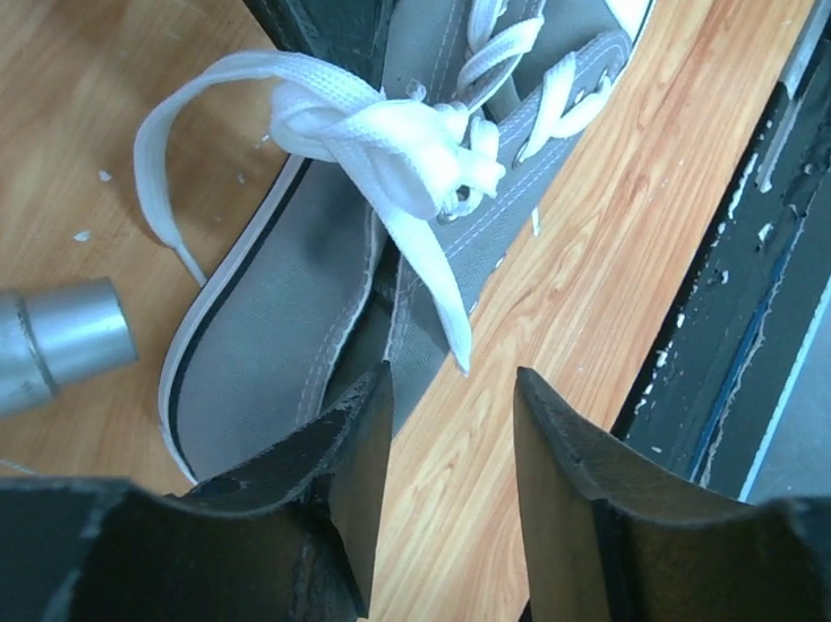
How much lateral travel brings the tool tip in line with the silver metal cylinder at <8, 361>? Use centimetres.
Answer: left 10.6
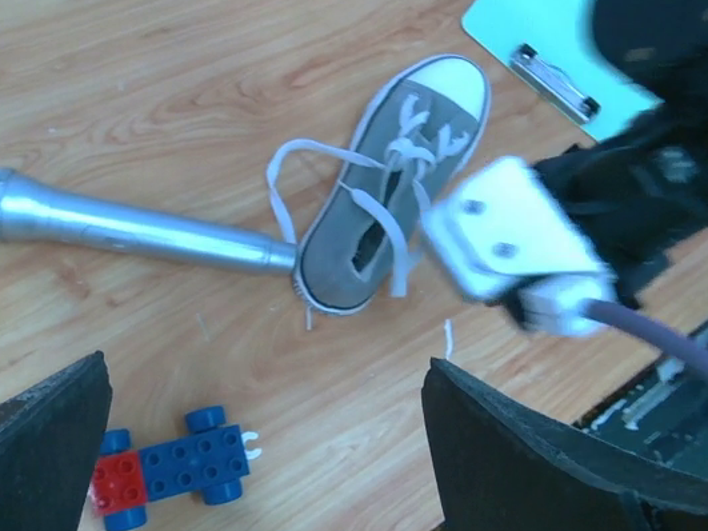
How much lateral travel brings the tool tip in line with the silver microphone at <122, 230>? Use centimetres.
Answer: left 9.9
